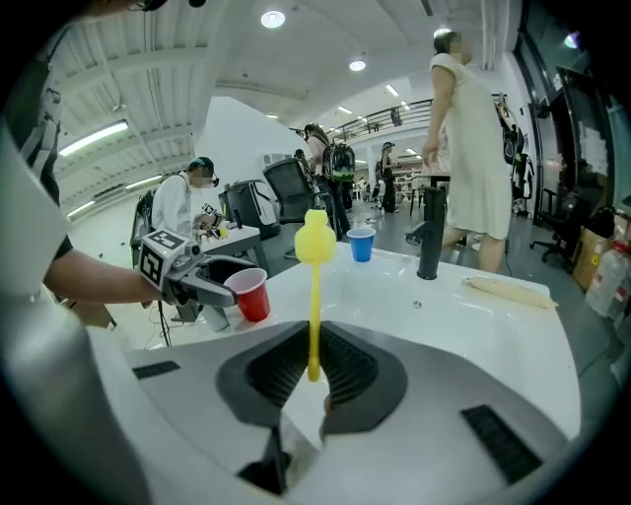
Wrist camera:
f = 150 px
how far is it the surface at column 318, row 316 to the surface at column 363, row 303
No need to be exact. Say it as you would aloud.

Eighteen centimetres

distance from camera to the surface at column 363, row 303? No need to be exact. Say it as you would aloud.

Twenty-seven centimetres

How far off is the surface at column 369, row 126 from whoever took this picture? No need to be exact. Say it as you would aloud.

Four hundred twenty-four centimetres

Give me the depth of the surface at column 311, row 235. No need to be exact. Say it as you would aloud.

Thirteen centimetres

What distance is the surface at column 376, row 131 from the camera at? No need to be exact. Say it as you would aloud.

Four hundred twenty-five centimetres

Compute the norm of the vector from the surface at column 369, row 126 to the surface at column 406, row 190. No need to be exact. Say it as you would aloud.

Two hundred ninety-six centimetres

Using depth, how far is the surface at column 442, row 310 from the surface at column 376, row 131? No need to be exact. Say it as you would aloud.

Six hundred nineteen centimetres

